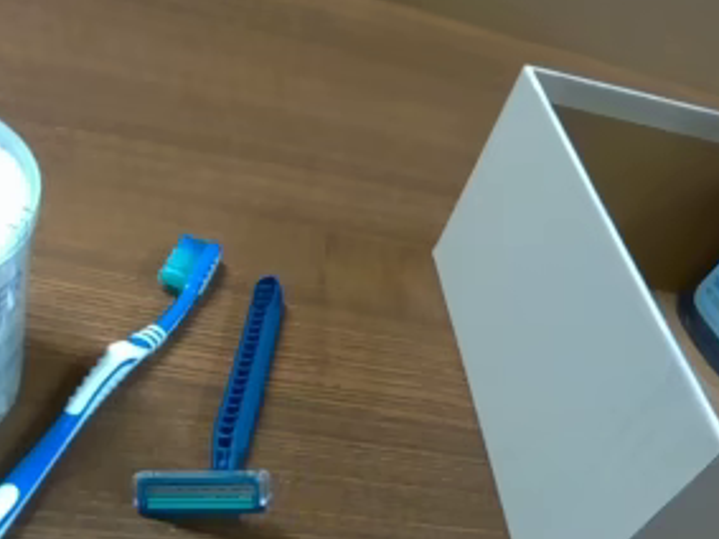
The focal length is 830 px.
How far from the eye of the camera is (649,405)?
0.23m

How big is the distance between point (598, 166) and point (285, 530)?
0.691ft

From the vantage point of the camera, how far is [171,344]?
12.02 inches

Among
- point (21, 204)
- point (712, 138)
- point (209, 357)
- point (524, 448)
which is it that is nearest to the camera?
point (21, 204)

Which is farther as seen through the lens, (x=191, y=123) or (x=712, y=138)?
(x=191, y=123)

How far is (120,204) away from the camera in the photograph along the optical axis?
35.5 centimetres

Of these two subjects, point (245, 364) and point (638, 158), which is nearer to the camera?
point (245, 364)

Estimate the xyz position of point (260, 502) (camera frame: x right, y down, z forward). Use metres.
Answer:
(-0.030, 0.071, 0.248)

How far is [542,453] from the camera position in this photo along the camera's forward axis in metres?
0.28

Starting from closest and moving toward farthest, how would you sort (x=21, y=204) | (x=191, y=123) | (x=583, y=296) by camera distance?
(x=21, y=204)
(x=583, y=296)
(x=191, y=123)

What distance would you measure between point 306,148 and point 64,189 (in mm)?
130

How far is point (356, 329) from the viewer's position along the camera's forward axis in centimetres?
34.3

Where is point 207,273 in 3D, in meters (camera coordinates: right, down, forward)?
(-0.061, 0.002, 0.327)

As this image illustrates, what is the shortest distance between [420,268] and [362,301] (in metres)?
0.04

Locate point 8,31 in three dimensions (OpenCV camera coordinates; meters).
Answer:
(-0.182, -0.123, 0.425)

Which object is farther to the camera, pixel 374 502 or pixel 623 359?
pixel 374 502

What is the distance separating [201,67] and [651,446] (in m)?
0.33

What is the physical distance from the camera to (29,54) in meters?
0.42

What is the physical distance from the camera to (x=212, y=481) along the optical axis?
0.25m

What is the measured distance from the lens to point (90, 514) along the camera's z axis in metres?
0.25

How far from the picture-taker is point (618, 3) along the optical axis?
2.034 feet

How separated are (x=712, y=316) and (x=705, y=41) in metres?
0.33

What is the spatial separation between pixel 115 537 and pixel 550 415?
14.3 centimetres
